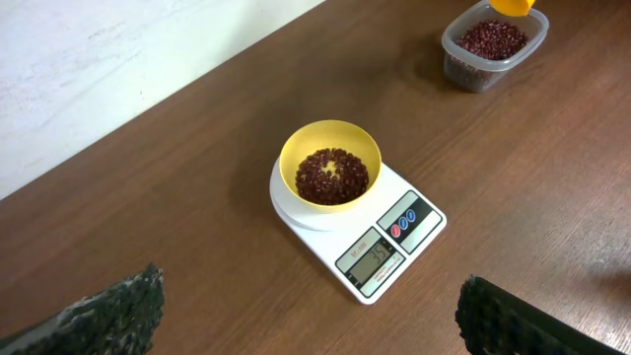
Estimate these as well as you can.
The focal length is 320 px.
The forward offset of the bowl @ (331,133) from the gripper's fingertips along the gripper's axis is 0.331 m.
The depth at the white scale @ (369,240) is 0.391 m.
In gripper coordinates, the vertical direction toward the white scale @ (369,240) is down.
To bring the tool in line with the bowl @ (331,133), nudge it right.
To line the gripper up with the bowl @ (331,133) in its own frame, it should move 0.020 m right and 0.060 m down.
